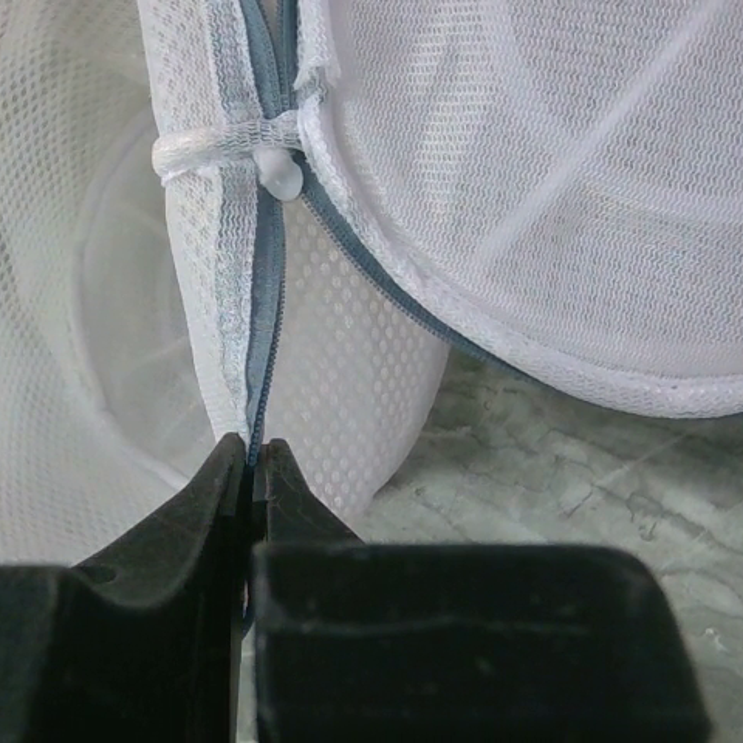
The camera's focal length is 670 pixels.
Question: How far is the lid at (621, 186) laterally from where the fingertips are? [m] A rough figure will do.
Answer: Probably 0.07 meters right.

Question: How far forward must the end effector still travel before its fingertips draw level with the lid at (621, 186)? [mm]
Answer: It's 25 millimeters.

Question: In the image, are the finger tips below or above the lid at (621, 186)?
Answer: The finger tips appear below the lid at (621, 186) in the image.

